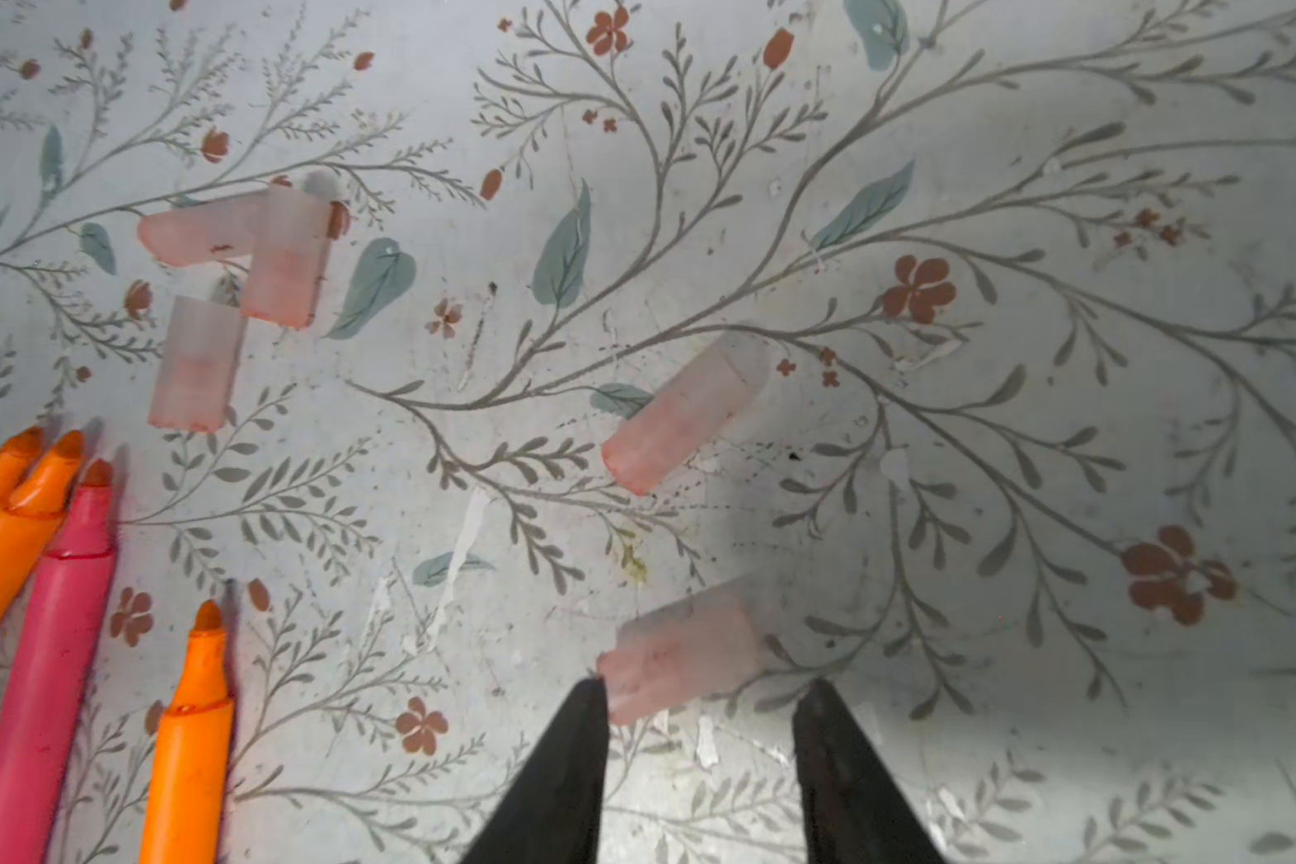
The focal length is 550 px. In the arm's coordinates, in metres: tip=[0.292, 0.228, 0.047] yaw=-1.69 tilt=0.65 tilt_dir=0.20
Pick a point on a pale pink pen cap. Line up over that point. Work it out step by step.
Pale pink pen cap: pixel (682, 658)
Going straight down, the gripper lands at: (735, 649)
Offset right in the image ≈ -0.013 m
Offset up in the image ≈ -0.003 m
Image right, in the arm's axes = (cos(yaw), sin(yaw)) = (cos(-1.69), sin(-1.69)) = (-0.119, -0.993)
Image up, in the arm's axes = (-sin(yaw), cos(yaw)) = (0.993, -0.119)
Move = offset right × image right + offset up × image up = -0.013 × (-0.119, -0.993) + (-0.003) × (0.993, -0.119) = (-0.001, 0.013) m
Goal = tip + move = (0.292, 0.228) + (-0.001, 0.013) = (0.291, 0.241) m
Length of the move = √((-0.001)² + 0.013²) = 0.013 m
Lined up before the move (within 0.02 m)? 0.013 < 0.02, so yes
